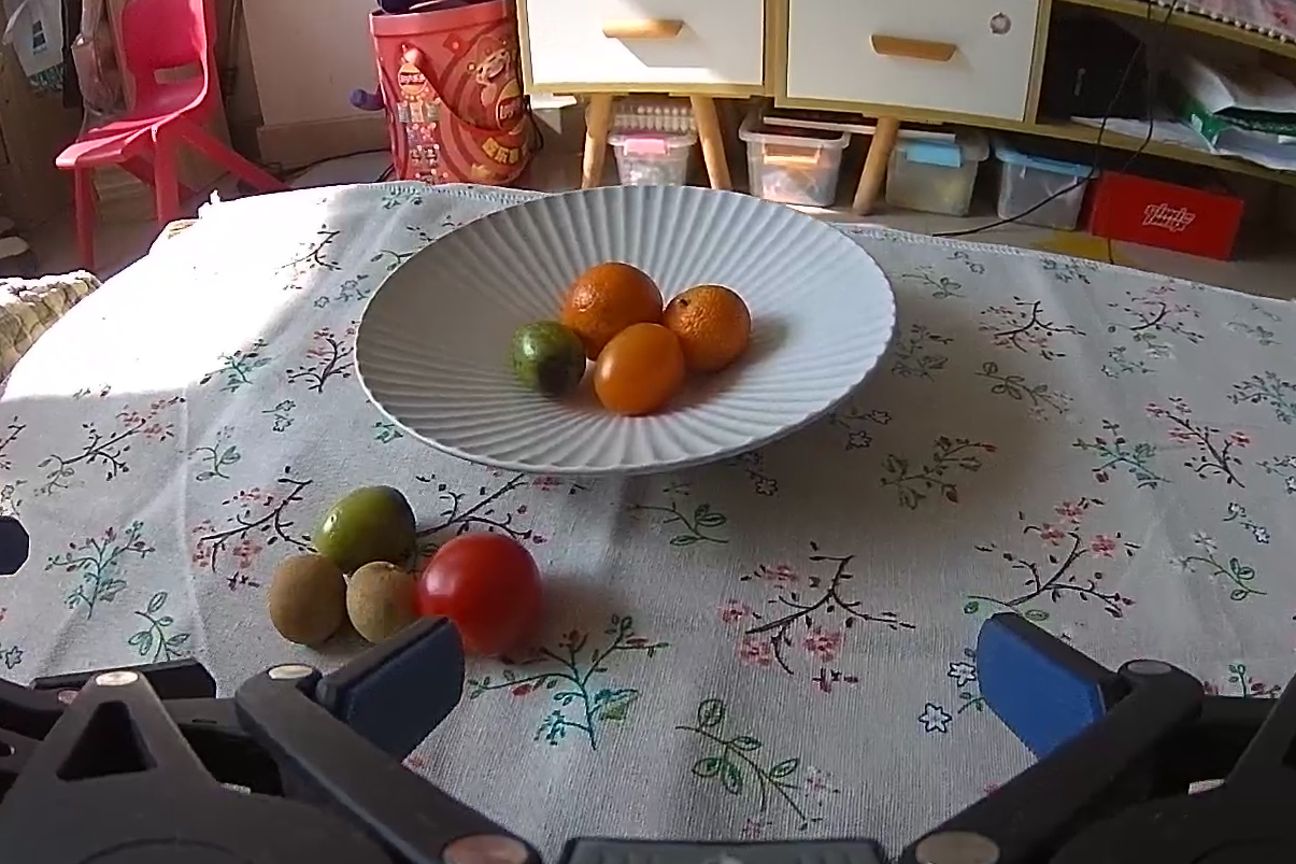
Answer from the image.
width across the orange at (x=639, y=371) ... 4 cm
the white ribbed plate distance to camera ... 31 cm
depth reading for the orange at (x=639, y=371) ... 29 cm
